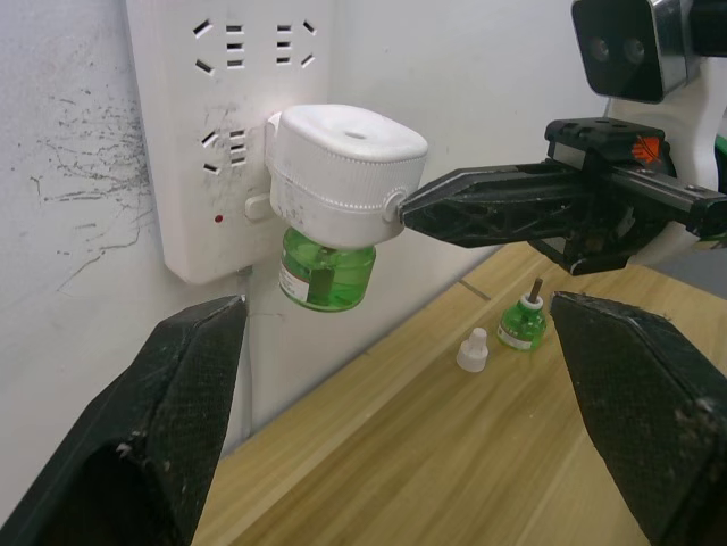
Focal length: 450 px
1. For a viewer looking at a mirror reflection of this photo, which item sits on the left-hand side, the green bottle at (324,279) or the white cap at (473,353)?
the white cap
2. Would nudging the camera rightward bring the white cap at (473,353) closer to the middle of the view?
yes
